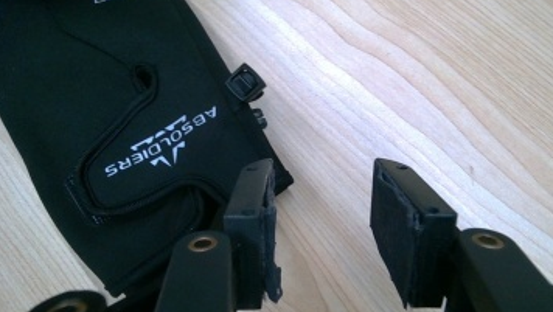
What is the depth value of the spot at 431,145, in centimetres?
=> 17.2 centimetres
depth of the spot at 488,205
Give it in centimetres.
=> 16.2 centimetres
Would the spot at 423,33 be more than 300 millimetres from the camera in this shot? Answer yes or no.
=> no
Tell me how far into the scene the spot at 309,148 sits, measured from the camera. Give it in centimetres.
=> 17.3 centimetres
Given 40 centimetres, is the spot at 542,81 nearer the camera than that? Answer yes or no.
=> yes
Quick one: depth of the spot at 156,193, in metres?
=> 0.135 metres
